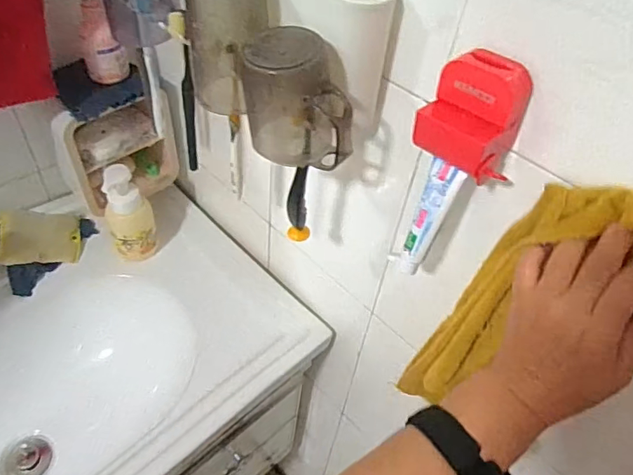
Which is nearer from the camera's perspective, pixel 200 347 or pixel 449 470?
pixel 449 470

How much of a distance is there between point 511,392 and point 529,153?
0.570 feet

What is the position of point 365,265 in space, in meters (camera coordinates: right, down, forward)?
(0.058, 0.034, 0.613)

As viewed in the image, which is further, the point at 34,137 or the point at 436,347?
the point at 34,137

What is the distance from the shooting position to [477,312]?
45.3cm

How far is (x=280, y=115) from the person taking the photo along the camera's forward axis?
42.3cm

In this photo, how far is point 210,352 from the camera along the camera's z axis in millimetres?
715

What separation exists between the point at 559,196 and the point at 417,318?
0.944 ft

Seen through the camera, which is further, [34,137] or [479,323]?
[34,137]

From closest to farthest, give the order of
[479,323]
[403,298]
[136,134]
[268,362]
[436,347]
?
[479,323] → [436,347] → [403,298] → [268,362] → [136,134]

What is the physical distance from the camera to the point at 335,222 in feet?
1.982

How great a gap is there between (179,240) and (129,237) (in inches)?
3.89

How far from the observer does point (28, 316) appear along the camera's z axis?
735 millimetres

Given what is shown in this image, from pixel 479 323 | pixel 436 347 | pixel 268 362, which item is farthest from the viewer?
pixel 268 362

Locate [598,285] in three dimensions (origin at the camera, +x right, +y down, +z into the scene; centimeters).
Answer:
(18.3, 3.1, 34.0)

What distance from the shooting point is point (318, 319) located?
2.377 feet

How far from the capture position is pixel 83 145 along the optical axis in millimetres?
690

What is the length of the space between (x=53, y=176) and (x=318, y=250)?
0.447 m

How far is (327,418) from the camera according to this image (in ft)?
3.174

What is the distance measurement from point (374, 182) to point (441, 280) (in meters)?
0.146

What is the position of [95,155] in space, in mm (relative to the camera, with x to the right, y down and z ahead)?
(-317, -117, 710)

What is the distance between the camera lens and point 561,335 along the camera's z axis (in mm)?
351

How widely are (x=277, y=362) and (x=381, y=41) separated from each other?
1.439ft
